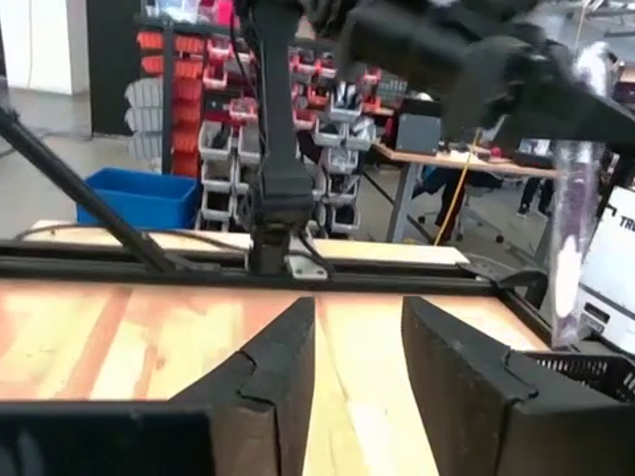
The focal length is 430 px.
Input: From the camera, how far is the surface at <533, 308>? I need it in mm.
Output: Depth: 626mm.
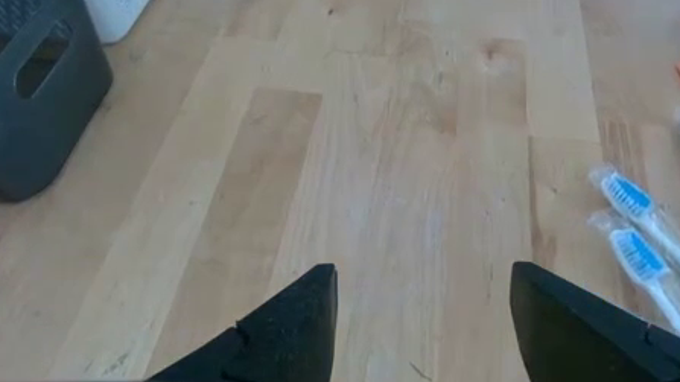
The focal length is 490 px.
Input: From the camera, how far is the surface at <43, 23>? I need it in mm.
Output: Depth: 280mm.
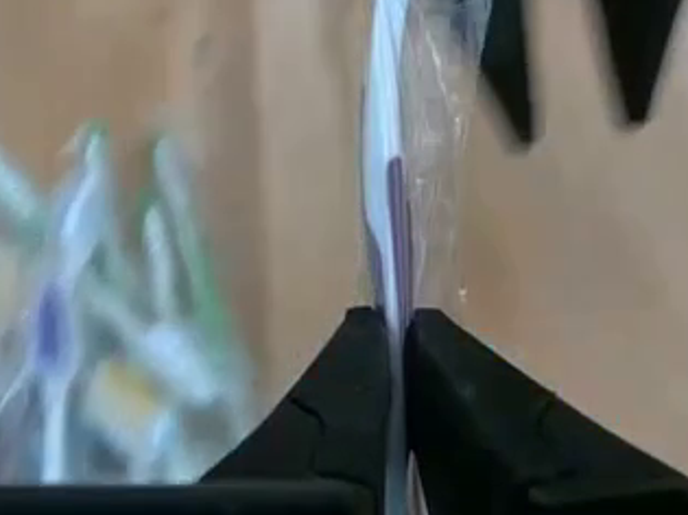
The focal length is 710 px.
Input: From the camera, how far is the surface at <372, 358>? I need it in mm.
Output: Depth: 87mm.
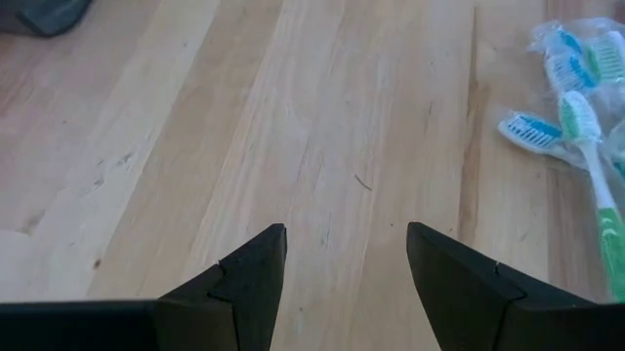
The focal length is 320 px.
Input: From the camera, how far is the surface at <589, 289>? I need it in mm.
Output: Depth: 158mm.
